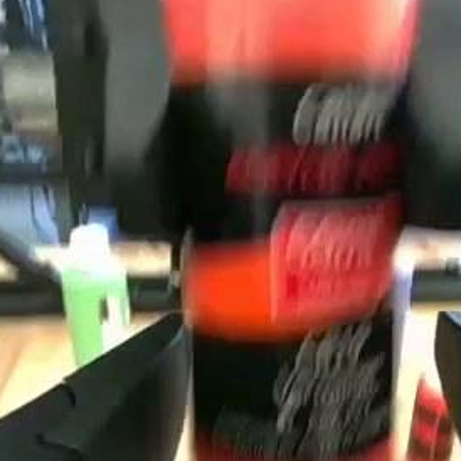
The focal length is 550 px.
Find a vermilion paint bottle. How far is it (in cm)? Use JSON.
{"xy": [290, 17], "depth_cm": 6.9}
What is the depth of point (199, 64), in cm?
7.2
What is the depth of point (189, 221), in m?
0.080
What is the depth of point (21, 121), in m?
0.137
